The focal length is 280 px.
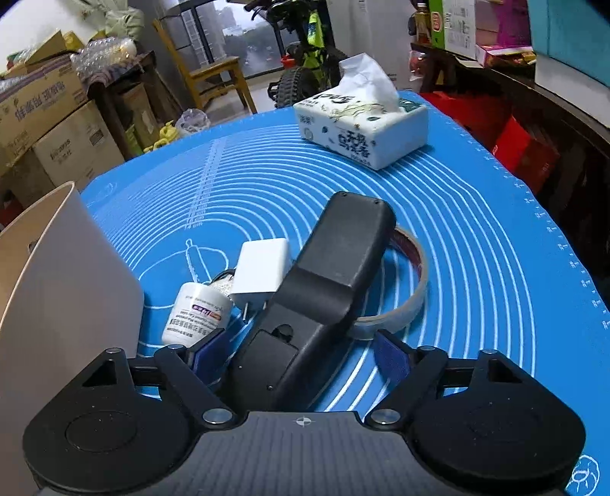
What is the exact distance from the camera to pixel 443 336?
0.157 metres

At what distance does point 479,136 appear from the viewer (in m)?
0.729

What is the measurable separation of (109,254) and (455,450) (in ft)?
0.732

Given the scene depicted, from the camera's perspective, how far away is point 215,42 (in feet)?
7.066

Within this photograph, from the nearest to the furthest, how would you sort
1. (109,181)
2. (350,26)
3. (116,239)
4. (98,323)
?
(98,323) → (116,239) → (109,181) → (350,26)

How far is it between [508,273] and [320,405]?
0.160 metres

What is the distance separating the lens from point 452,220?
0.213m

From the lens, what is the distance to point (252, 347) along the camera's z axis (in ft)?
0.482

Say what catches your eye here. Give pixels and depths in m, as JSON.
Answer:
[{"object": "dark remote", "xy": [324, 290], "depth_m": 0.157}]

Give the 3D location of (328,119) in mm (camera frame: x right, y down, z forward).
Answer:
(25, -159, 276)

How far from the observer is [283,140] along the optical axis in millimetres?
357

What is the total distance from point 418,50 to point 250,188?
1075 millimetres

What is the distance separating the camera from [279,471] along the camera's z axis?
0.138 feet

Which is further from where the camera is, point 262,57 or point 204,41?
point 262,57

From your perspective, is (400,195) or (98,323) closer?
(98,323)

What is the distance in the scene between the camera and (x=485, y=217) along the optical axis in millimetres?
207

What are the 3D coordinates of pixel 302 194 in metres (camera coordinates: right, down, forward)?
(-0.002, -0.071, 0.271)

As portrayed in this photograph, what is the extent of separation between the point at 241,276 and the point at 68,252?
117mm
